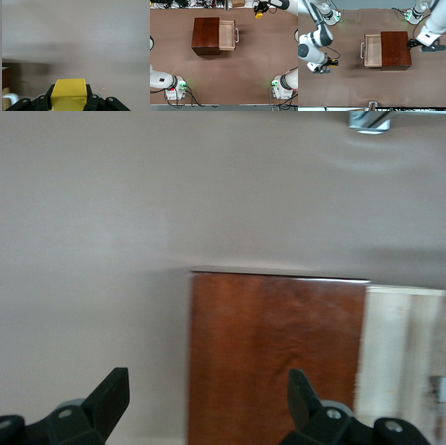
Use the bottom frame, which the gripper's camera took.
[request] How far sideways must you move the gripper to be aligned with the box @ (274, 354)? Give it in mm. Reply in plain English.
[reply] Centering the tool tip on the box @ (274, 354) calls for a sideways translation of 83 mm right.
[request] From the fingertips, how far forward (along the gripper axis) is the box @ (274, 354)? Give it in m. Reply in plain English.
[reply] In the pointing direction, the distance still to close between the jaws and the box @ (274, 354) is 0.227 m.
